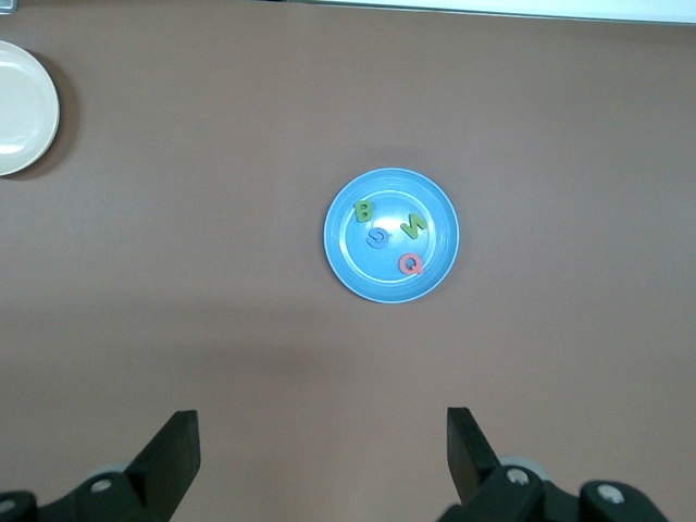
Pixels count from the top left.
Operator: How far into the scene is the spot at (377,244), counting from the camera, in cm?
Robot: around 63 centimetres
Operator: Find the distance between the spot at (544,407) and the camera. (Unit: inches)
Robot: around 25 inches
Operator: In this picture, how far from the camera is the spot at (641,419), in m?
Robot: around 0.64 metres
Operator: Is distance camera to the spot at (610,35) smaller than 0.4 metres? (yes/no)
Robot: no
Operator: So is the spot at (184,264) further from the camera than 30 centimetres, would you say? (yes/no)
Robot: yes
